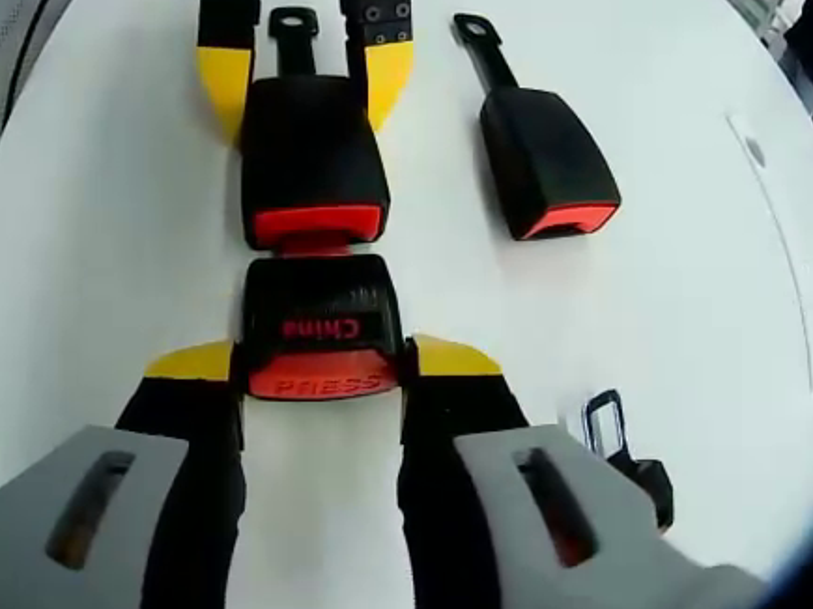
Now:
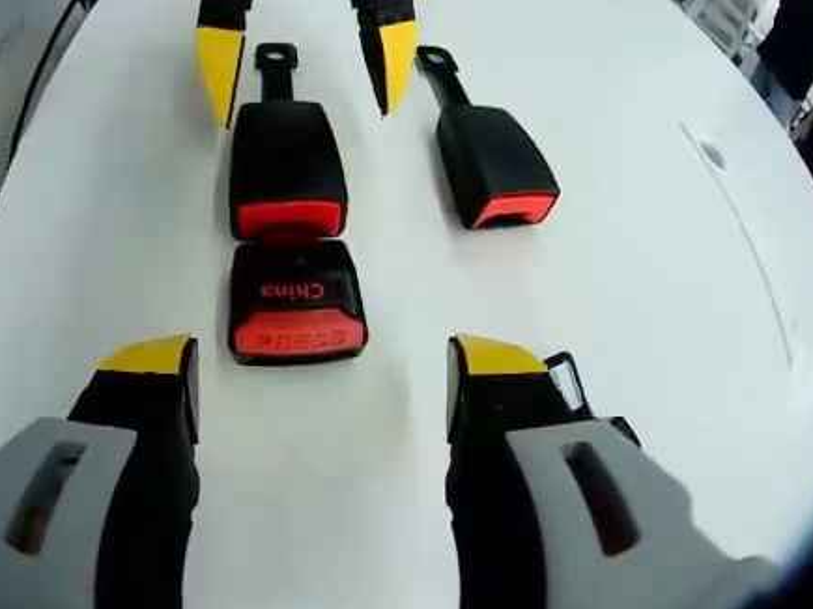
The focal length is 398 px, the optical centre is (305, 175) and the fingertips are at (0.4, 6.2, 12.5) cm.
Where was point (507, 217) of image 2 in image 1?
[561, 227]
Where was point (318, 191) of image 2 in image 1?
[350, 192]
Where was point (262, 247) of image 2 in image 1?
[283, 260]
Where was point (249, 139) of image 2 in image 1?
[263, 129]
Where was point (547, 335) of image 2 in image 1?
[594, 368]
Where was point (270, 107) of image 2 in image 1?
[287, 84]
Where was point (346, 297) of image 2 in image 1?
[385, 335]
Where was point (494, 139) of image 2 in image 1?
[549, 134]
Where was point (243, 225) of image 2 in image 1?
[260, 233]
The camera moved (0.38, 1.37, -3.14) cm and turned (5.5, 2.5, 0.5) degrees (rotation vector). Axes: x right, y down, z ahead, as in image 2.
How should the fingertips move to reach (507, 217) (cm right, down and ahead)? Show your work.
Same point in image 1: (561, 227)
Lens distortion: large, but it mostly cancels out here
Without the rotation = (561, 227) rotated by (-5.5, -2.5, -0.5) degrees = (542, 262)
Parallax in y = 262 - 217 = 45 px
Pixels from centre = 262 - 175 = 87 px
Depth = (focal length · move down - pixels from centre · move ahead) / parallax = (398 · 1.37 - 87 · (-3.14)) / 45 = (545.26 - (-273.18)) / 45 = 818.44 / 45 = 18.2 cm
Right of the camera ≈ 10.2 cm
Down from the camera ≈ 2.2 cm
Offset = (right, down, depth) - fingertips = (10.2, 2.2, 18.2) - (0.4, 6.2, 12.5) = (9.8, -4.0, 5.7) cm
If I closed now, would that point be between the fingertips? no
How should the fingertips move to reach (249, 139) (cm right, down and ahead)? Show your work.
Same point in image 1: (263, 129)
Lens distortion: small
Without the rotation = (263, 129) rotated by (-5.5, -2.5, -0.5) degrees = (245, 168)
Parallax in y = 168 - 139 = 29 px
Pixels from centre = 168 - 175 = -7 px
Depth = (focal length · move down - pixels from centre · move ahead) / parallax = (398 · 1.37 - (-7) · (-3.14)) / 29 = (545.26 - 21.98) / 29 = 523.28 / 29 = 18.0 cm
Right of the camera = (x - centre x) · depth / focal length = (249 - 305) · 18.0 / 398 = -2.5 cm
Down from the camera = (y - centre y) · depth / focal length = (139 - 175) · 18.0 / 398 = -1.6 cm
Offset = (right, down, depth) - fingertips = (-2.5, -1.6, 18.0) - (0.4, 6.2, 12.5) = (-2.9, -7.8, 5.5) cm
If I closed now, would that point be between the fingertips? no
